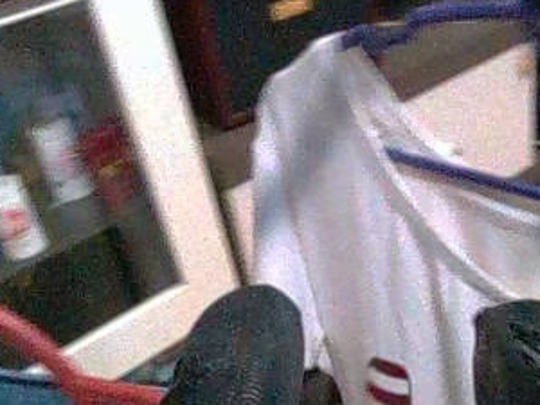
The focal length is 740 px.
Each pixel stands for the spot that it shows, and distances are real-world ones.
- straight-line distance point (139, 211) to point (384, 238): 0.50 m.
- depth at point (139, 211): 0.84 m.
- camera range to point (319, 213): 0.42 m.
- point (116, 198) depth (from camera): 0.84 m.
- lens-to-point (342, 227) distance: 0.41 m.
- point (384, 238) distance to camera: 0.39 m.
